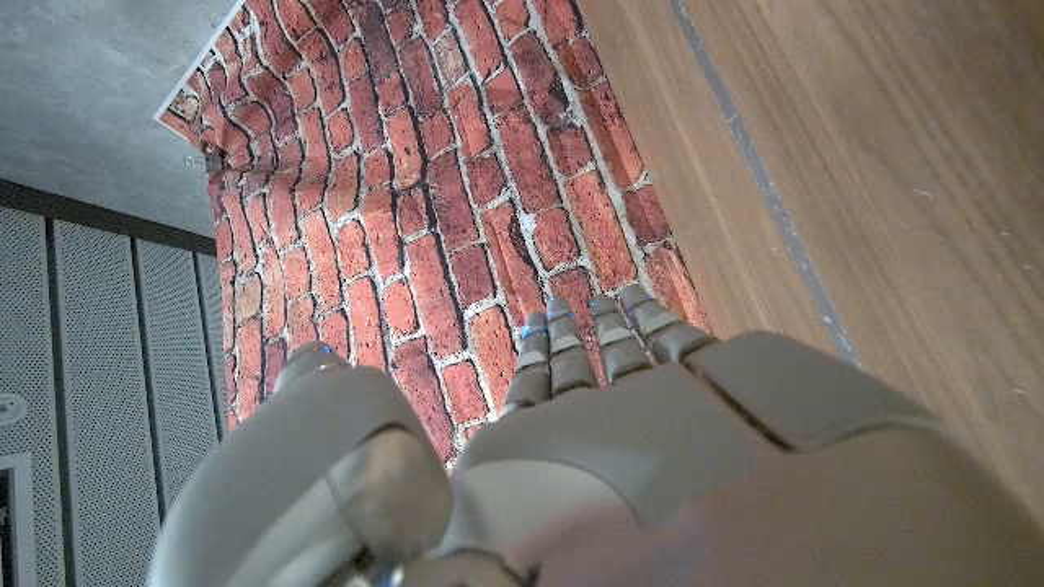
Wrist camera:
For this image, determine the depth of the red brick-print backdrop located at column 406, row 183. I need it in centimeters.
65.2

